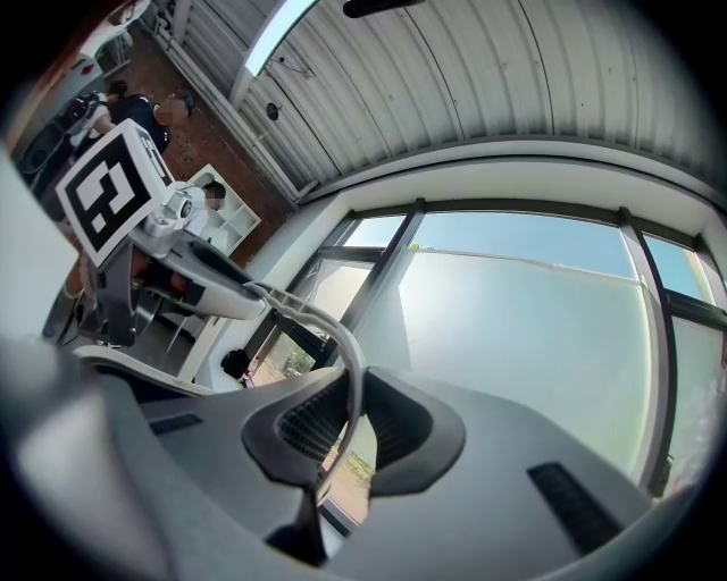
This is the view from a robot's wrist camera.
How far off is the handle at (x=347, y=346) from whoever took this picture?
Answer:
4.1 inches.
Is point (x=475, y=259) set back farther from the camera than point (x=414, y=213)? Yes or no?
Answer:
No.
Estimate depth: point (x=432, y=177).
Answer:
46.7 inches.
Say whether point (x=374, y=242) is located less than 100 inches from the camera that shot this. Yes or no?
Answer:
Yes.
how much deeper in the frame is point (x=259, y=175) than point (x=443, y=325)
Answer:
47.2 inches.
